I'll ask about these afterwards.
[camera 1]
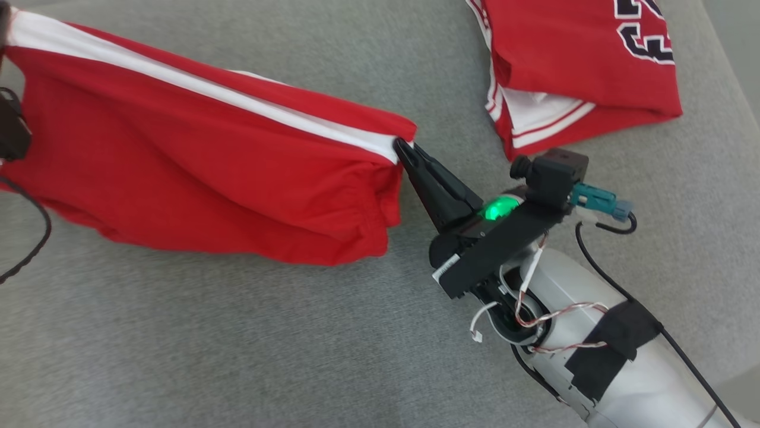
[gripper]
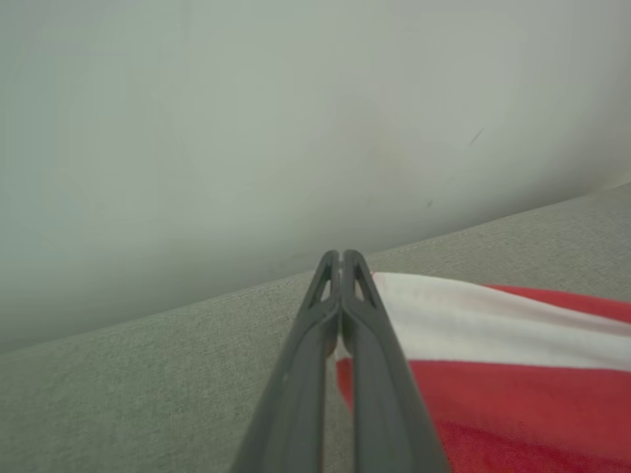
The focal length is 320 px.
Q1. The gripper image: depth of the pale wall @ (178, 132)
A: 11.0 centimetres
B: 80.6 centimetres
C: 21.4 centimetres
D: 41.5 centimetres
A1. C: 21.4 centimetres

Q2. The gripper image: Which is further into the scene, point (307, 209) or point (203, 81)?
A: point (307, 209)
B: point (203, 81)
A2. A: point (307, 209)

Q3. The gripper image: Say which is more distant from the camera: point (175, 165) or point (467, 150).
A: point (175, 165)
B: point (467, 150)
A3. B: point (467, 150)

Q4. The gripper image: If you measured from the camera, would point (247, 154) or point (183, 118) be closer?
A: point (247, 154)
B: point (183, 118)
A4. B: point (183, 118)

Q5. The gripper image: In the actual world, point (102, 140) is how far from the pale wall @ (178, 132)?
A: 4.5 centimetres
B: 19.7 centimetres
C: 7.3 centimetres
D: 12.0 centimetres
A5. A: 4.5 centimetres

